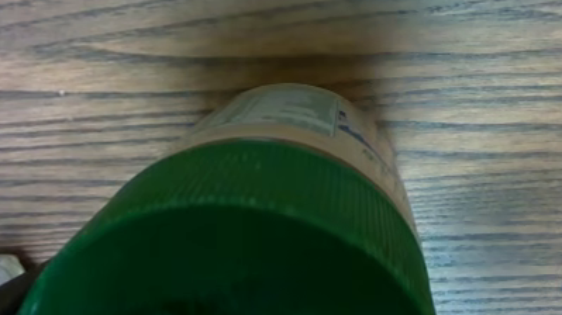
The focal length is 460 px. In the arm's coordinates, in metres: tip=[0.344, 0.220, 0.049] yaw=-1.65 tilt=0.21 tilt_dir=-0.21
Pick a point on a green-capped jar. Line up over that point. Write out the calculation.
Green-capped jar: pixel (240, 260)
Going straight down, the gripper lands at: (343, 173)
Offset right in the image ≈ -0.016 m
Offset up in the image ≈ 0.020 m (measured in the arm's xy plane; from this camera angle, the point appears below the landing spot)
Image right, in the arm's axes = (cos(yaw), sin(yaw)) = (cos(-1.65), sin(-1.65)) = (-0.079, -0.997)
Image up, in the arm's axes = (-sin(yaw), cos(yaw)) = (0.997, -0.079)
Move = offset right · image right + offset up · image up = -0.016 · (-0.079, -0.997) + 0.020 · (0.997, -0.079) = (0.021, 0.014) m
Goal = tip + move = (0.344, 0.220) + (0.021, 0.014) = (0.365, 0.234) m
Distance to move = √(0.021² + 0.014²) = 0.025 m
Lined up to begin with (within 0.02 m)? 0.025 ≥ 0.02, so no
